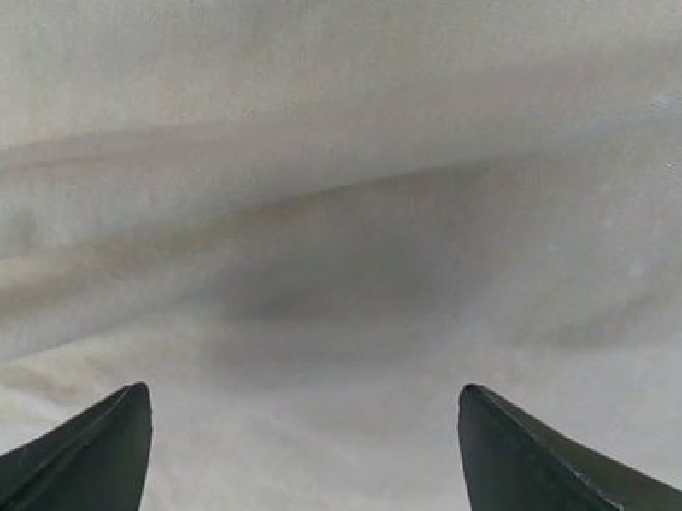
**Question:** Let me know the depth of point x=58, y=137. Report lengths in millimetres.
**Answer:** Roughly 147 millimeters

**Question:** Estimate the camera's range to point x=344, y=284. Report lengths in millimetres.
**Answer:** Roughly 161 millimeters

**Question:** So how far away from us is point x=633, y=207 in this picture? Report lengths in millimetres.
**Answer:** Roughly 149 millimeters

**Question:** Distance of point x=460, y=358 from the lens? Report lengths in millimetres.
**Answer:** Roughly 169 millimeters

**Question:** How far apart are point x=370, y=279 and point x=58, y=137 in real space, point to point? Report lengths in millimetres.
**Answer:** Roughly 77 millimeters

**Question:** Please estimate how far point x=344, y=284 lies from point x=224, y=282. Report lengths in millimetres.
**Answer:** Roughly 29 millimeters

